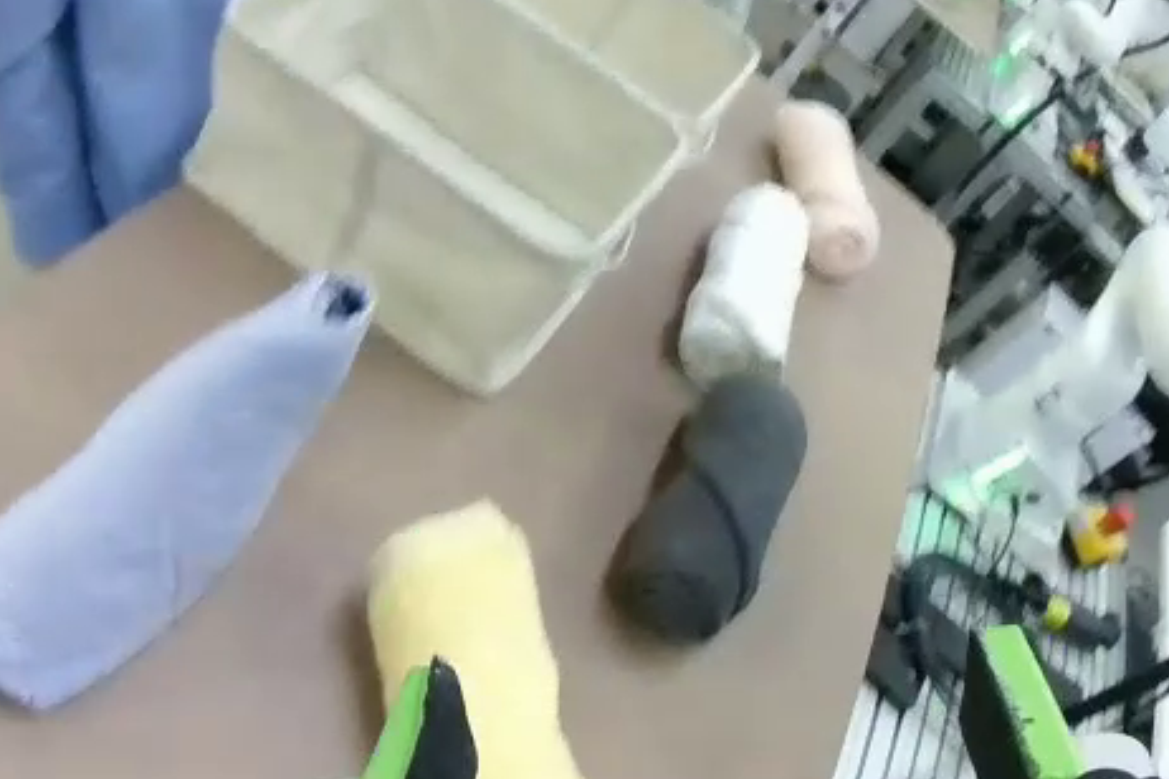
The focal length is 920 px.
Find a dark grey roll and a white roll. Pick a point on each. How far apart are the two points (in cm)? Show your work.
Dark grey roll: pixel (686, 570), depth: about 52.2 cm
White roll: pixel (742, 302), depth: about 68.1 cm
Difference in the image plane: about 18.0 cm
Depth difference = 68.1 - 52.2 = 15.9 cm
Distance = sqrt(difference in the image plane^2 + depth difference^2) = sqrt(18.0^2 + 15.9^2) = 24.0 cm
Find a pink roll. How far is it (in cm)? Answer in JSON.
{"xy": [816, 150], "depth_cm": 92.8}
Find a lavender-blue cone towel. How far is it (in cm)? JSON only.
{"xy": [107, 550], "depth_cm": 34.3}
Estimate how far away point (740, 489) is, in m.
0.57
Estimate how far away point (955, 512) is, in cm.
104.7
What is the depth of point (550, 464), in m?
0.60
